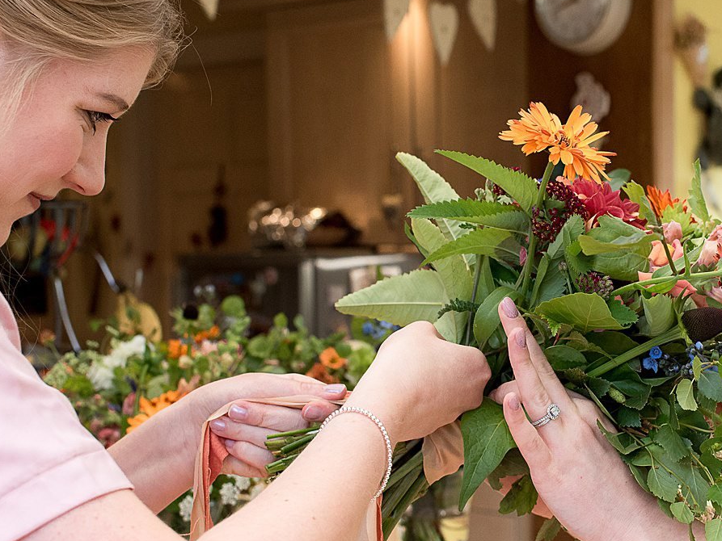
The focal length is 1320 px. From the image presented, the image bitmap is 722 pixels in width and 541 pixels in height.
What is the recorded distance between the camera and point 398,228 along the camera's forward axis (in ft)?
17.1

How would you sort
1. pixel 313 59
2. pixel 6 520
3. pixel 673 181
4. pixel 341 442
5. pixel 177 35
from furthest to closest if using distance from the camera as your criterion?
pixel 313 59 → pixel 673 181 → pixel 177 35 → pixel 341 442 → pixel 6 520

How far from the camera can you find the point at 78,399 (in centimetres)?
234

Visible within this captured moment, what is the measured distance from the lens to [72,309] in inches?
252

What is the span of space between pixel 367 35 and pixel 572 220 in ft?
14.1

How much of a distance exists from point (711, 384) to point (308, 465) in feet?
1.16

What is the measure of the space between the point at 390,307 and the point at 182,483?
0.97 ft

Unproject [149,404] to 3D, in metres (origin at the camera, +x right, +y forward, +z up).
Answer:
(-0.33, 2.14, -0.21)

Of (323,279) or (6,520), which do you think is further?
(323,279)

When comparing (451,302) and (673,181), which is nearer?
(451,302)

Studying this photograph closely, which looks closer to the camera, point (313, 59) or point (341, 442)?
point (341, 442)

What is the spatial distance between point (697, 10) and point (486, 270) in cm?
294

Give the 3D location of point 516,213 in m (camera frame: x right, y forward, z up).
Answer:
(0.14, 1.19, 0.05)

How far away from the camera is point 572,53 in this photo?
396cm

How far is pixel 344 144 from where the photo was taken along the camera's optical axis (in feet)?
17.8

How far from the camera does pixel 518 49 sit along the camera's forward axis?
478cm

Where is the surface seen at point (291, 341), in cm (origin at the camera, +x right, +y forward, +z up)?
(-13, 248, -13)

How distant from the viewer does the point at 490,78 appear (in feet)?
15.7

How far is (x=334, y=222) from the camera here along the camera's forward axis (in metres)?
5.06

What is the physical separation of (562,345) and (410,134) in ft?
13.0

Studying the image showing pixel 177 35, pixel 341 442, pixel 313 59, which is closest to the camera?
pixel 341 442

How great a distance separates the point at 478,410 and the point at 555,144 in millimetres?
269

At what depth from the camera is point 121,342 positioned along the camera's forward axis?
240 centimetres
